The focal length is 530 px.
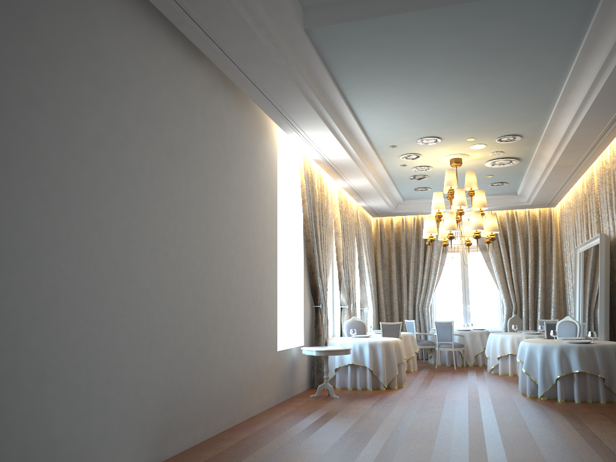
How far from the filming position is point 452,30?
5.71m

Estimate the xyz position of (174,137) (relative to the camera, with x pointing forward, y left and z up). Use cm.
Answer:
(539, 135, 95)

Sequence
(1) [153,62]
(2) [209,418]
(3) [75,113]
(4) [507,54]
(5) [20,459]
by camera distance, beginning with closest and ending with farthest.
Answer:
(5) [20,459], (3) [75,113], (1) [153,62], (2) [209,418], (4) [507,54]

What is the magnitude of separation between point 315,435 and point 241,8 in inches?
175

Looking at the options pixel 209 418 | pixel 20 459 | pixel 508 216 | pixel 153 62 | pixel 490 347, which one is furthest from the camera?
pixel 508 216

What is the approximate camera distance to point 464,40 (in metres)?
5.92

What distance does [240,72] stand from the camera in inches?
240

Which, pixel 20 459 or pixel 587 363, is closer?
pixel 20 459

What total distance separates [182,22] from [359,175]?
6225 mm

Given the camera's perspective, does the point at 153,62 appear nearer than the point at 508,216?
Yes

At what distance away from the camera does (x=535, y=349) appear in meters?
8.36

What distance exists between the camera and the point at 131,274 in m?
4.59

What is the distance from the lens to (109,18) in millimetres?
4471

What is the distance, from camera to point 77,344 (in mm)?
3919

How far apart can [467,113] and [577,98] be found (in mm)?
1506

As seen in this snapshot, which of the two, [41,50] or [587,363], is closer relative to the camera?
[41,50]

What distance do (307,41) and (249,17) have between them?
3.18ft

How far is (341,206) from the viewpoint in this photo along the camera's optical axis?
39.7 feet

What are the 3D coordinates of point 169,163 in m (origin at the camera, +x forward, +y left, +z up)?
(5.28, 1.37, 0.66)

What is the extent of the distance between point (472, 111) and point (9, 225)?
6645mm

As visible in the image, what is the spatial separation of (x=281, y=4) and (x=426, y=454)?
14.8 ft

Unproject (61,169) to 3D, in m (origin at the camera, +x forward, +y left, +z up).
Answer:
(3.84, 1.78, 0.44)

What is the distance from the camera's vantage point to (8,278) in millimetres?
3352
